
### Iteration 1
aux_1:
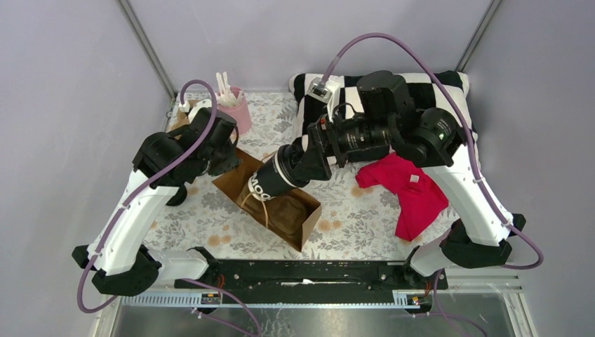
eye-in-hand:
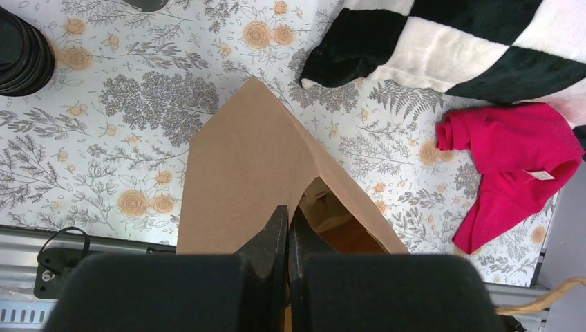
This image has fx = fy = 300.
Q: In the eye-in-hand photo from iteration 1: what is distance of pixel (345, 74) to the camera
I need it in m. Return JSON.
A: {"answer_m": 0.445}

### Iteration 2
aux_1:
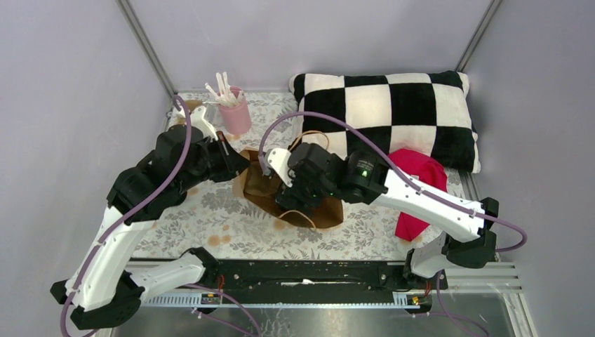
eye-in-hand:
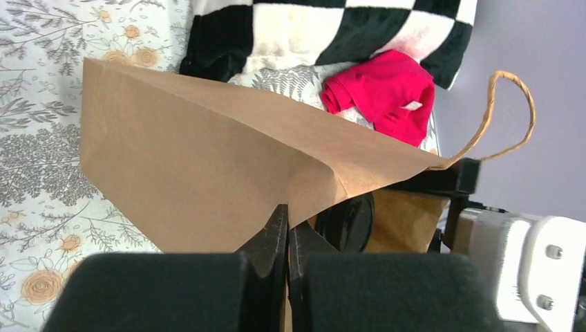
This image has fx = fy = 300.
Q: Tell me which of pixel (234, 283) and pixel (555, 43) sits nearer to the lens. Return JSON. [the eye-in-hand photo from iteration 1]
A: {"answer": "pixel (234, 283)"}
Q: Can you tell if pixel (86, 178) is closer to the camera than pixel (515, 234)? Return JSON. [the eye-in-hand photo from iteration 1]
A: {"answer": true}
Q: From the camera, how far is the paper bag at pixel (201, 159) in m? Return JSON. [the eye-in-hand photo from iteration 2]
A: {"answer_m": 0.180}
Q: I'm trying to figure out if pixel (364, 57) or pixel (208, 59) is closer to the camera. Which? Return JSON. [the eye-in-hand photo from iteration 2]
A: {"answer": "pixel (208, 59)"}
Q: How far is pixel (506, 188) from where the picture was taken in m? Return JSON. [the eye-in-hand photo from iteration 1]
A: {"answer_m": 0.603}
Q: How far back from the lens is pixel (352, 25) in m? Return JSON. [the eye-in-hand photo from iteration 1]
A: {"answer_m": 0.421}
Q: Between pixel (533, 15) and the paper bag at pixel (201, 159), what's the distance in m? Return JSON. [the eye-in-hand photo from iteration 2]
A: {"answer_m": 0.819}
